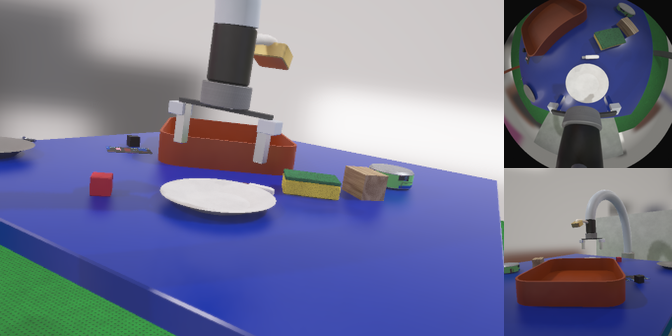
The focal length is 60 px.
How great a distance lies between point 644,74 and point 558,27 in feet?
1.277

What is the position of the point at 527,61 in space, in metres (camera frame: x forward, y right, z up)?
(0.166, -0.329, 0.123)

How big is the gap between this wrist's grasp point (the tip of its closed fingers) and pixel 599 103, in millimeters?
129

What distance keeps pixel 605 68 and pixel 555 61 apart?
0.608ft

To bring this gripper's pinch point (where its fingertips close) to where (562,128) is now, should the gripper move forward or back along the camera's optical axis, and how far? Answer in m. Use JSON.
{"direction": "forward", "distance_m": 0.269}

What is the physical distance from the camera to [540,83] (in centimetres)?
21.7

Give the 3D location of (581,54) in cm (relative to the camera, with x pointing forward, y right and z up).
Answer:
(17.0, -2.1, 9.6)

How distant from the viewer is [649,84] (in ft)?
3.901

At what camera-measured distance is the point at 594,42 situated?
152mm

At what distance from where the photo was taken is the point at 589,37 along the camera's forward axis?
14.4 cm

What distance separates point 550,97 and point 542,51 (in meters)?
0.218

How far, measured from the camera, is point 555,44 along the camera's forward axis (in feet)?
0.494

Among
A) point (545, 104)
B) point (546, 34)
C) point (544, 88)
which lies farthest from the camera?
point (545, 104)

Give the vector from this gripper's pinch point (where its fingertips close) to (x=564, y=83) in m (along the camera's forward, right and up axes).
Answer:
(0.064, -0.083, 0.038)

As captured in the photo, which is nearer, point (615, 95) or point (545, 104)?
point (615, 95)

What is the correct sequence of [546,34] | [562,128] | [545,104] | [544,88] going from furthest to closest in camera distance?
[562,128]
[545,104]
[544,88]
[546,34]

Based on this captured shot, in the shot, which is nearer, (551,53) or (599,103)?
(551,53)

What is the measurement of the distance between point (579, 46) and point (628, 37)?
0.629 ft

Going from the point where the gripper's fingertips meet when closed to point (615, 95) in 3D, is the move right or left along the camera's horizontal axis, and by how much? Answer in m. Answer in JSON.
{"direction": "right", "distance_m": 0.130}

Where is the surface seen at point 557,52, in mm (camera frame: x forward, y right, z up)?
(164, -111, 114)

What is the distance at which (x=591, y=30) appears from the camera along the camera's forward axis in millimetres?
132

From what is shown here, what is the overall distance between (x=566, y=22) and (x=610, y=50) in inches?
6.45

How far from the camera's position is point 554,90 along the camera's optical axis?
0.229 m

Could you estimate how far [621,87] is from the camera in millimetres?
215

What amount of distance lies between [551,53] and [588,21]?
0.178 metres

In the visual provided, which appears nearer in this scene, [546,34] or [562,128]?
[546,34]

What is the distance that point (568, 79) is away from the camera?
19.2 cm
